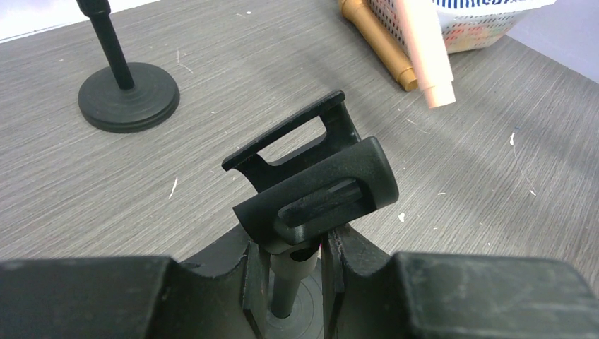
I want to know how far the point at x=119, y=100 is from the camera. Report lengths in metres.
0.341

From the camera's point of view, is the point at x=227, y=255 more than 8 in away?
no

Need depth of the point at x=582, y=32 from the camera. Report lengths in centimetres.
54.3

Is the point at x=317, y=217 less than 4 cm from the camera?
no

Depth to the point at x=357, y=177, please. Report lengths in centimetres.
9.3

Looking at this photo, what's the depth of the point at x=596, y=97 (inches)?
20.2

